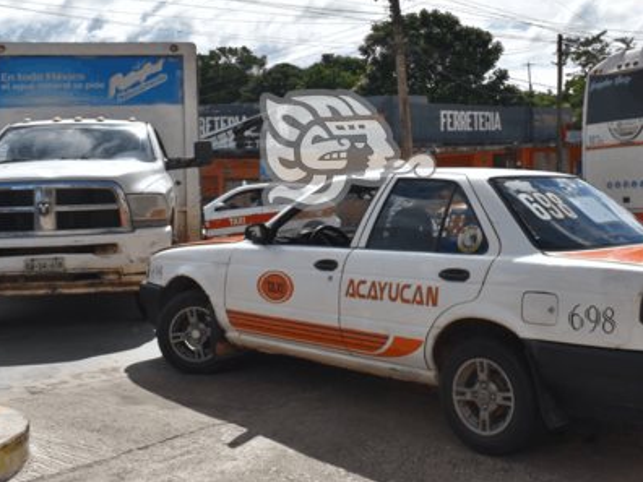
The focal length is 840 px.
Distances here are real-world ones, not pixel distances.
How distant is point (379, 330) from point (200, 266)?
173 cm

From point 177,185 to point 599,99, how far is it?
7895 mm

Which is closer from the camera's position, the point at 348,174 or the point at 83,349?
the point at 348,174

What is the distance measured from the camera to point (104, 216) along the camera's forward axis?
25.5 ft

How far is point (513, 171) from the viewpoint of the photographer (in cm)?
502

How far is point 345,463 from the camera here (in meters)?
4.39

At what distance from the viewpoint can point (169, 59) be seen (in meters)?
11.2

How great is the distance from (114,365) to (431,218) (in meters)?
3.09

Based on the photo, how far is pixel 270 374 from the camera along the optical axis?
6.23 meters

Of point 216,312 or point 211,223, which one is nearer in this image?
point 216,312

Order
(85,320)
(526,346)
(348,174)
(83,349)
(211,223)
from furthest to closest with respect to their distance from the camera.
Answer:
(211,223), (85,320), (83,349), (348,174), (526,346)

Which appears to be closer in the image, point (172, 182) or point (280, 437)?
point (280, 437)

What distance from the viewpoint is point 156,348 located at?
7.23m

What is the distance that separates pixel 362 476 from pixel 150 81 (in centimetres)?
816

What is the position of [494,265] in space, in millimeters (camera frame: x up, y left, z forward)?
(-128, -907, 4356)

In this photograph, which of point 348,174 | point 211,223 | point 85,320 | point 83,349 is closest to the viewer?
point 348,174

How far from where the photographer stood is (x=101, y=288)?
760 centimetres

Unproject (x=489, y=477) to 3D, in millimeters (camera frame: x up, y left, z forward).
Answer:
(-1173, -832, 4109)

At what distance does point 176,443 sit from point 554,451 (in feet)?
6.84

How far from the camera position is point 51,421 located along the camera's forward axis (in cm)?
511

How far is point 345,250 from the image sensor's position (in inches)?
204

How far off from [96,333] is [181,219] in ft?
8.44

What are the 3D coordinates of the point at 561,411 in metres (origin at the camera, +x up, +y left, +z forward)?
(-0.85, -1.19, 4.13)
